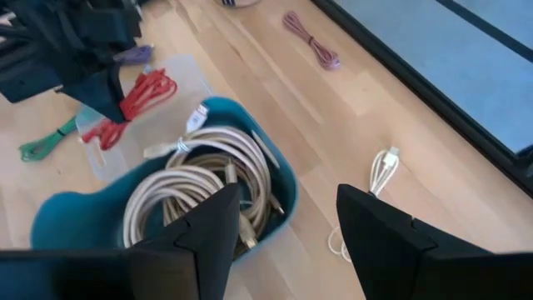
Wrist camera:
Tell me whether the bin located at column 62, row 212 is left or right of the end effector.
Should be left.

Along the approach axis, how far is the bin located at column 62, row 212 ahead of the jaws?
176 mm ahead.

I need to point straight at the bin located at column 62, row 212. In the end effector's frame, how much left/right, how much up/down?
Go 253 mm to the left and 127 mm down.

